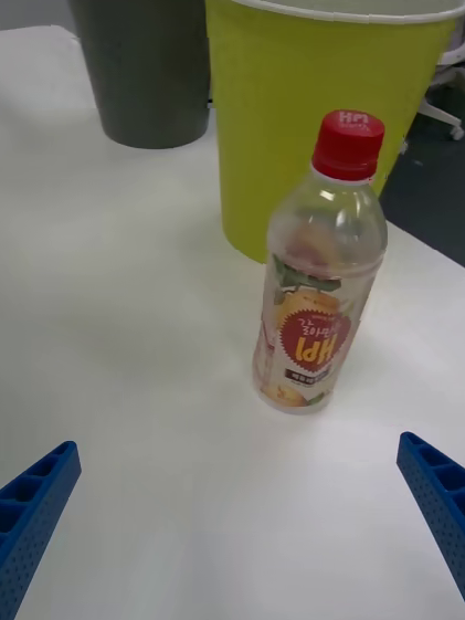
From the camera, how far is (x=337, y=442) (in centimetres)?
32.0

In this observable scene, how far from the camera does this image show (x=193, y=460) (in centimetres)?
30.6

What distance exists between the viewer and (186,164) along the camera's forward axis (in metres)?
0.604

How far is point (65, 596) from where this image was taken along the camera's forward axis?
24.1 centimetres

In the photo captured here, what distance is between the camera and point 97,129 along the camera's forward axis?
2.172ft

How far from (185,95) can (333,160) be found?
449mm

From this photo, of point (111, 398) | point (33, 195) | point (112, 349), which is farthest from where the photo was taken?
point (33, 195)

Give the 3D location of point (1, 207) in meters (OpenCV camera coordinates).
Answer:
(-0.270, -0.120, 0.513)

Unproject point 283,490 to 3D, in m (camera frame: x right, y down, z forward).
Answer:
(0.035, 0.124, 0.294)

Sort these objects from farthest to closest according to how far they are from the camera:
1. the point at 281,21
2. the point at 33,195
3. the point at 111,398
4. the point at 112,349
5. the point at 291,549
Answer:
the point at 33,195 > the point at 112,349 > the point at 111,398 > the point at 281,21 > the point at 291,549

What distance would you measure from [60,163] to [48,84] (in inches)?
11.26

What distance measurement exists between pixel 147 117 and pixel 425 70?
384 mm

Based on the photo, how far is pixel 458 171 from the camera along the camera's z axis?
2.263 metres

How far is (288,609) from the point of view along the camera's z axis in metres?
0.243

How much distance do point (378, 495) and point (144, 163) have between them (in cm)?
50.2

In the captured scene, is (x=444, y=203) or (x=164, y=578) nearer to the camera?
(x=164, y=578)

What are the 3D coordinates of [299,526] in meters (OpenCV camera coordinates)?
(0.044, 0.141, 0.277)

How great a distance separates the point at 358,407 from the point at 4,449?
264 mm

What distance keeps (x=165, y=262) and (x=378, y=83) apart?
25.4 cm

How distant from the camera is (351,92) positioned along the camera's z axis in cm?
31.3

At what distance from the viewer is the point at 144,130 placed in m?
0.612

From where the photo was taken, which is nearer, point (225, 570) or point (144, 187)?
point (225, 570)
